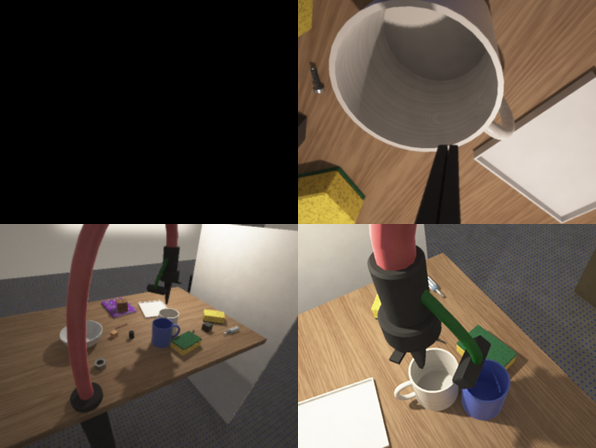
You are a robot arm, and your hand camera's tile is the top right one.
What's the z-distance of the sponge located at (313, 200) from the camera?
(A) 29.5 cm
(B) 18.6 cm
A
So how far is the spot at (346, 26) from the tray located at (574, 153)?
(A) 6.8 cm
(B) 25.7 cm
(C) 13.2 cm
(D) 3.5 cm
B
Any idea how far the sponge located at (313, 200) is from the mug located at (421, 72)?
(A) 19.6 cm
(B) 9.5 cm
A
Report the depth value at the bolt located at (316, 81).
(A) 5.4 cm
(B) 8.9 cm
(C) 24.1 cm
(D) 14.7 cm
C
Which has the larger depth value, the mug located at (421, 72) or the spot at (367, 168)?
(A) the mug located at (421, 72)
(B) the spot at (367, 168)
B
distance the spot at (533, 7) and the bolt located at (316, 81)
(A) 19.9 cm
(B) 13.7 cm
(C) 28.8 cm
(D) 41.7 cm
A
